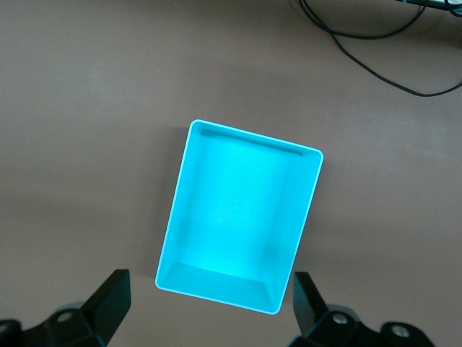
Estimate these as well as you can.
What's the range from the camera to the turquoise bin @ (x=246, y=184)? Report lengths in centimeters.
60 centimetres.

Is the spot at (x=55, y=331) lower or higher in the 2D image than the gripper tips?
Lower.

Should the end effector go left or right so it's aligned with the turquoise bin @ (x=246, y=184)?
Right.

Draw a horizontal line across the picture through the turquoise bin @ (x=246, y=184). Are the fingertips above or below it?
Below.

